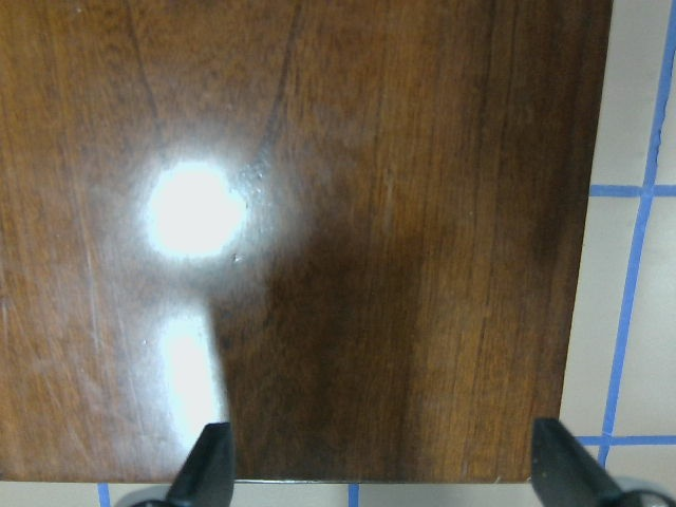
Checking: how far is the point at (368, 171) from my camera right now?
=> 18.6 cm
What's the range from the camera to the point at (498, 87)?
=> 18.0 cm
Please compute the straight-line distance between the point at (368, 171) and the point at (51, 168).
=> 11.9 cm
